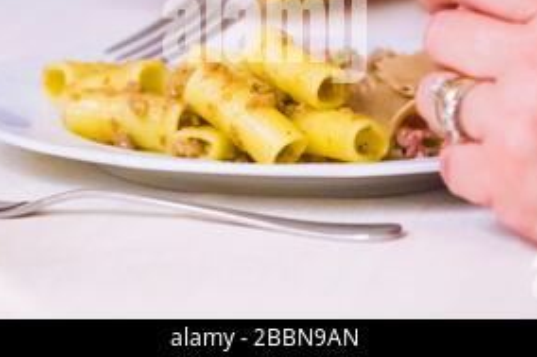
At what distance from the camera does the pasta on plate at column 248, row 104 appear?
The camera is separated from the pasta on plate at column 248, row 104 by 0.846 meters.
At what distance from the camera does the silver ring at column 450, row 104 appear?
The camera is separated from the silver ring at column 450, row 104 by 0.824 meters.
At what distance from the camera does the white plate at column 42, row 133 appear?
The camera is separated from the white plate at column 42, row 133 by 0.881 meters.
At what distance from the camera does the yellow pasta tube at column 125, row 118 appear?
The camera is separated from the yellow pasta tube at column 125, row 118 by 0.864 meters.
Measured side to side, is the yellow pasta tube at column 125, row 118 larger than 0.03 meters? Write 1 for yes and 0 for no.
0
